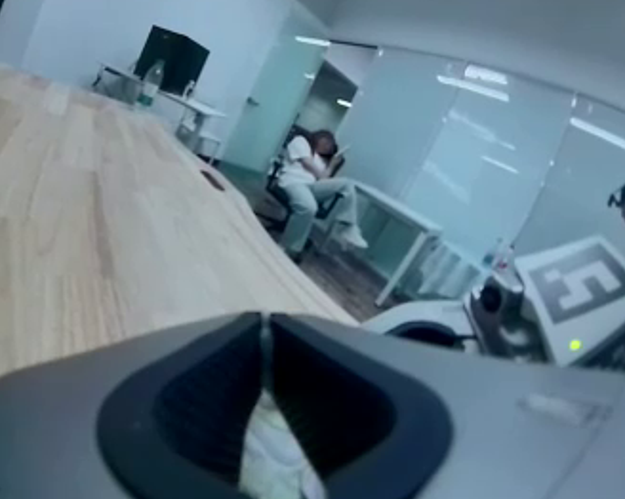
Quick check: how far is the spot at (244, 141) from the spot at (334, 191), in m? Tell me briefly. Straight line: 1.90 metres.
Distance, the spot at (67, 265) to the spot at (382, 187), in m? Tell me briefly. About 3.31 metres.
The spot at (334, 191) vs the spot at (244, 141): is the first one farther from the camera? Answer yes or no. No
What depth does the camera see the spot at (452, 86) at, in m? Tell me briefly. 2.71 metres or so.
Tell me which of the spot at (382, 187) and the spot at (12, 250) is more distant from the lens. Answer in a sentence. The spot at (382, 187) is further away.
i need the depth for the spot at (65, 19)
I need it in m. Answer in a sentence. I'd estimate 1.48 metres.
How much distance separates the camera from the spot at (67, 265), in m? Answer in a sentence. That's 0.22 metres.
